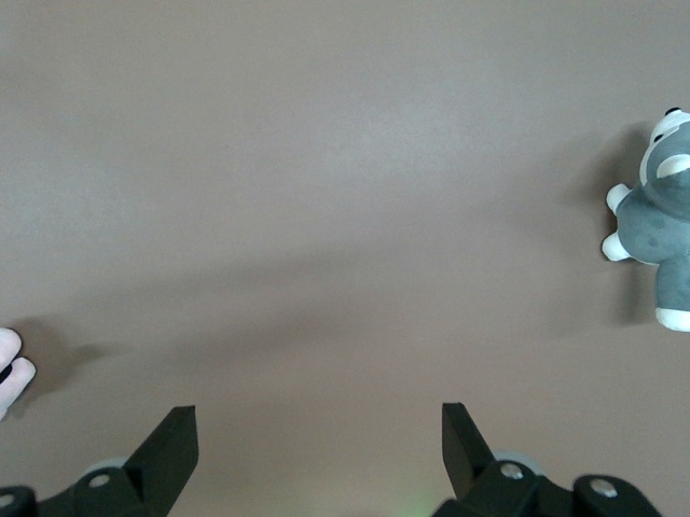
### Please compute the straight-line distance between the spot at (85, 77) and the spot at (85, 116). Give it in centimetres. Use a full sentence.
Going straight from the spot at (85, 77) to the spot at (85, 116) covers 5.4cm.

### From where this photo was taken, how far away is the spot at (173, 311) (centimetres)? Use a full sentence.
The spot at (173, 311) sits 63.2cm from the camera.

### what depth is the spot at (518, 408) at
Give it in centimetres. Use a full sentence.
Seen from the camera, the spot at (518, 408) lies at a depth of 65.9cm.

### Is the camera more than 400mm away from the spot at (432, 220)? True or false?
true

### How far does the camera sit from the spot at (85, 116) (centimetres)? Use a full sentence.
From the viewpoint of this photo, the spot at (85, 116) is 58.7cm away.

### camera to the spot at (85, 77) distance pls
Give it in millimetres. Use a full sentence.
Measured from the camera, the spot at (85, 77) is 578mm away.

